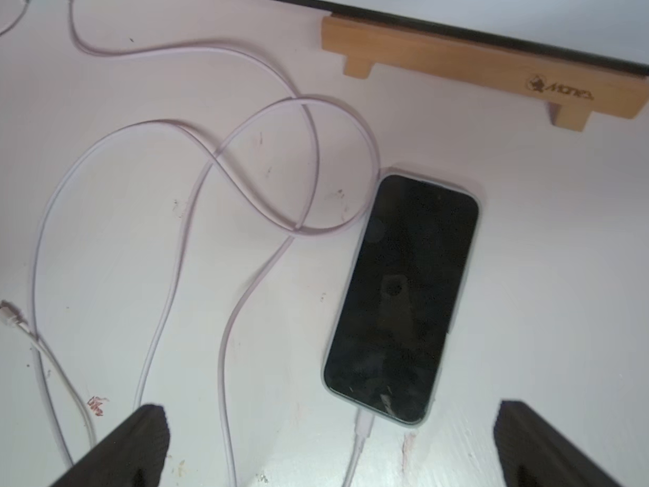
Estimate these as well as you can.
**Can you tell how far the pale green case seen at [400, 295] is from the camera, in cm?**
24.2

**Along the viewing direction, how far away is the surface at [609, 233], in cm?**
23.3

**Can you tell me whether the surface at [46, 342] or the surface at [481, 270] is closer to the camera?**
surface at [481, 270]

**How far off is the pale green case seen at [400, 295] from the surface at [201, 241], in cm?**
15.8

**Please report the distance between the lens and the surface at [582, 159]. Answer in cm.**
24.1

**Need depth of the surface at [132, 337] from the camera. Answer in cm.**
28.2

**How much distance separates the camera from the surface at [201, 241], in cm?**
28.2

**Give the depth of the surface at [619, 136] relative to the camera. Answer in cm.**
23.9

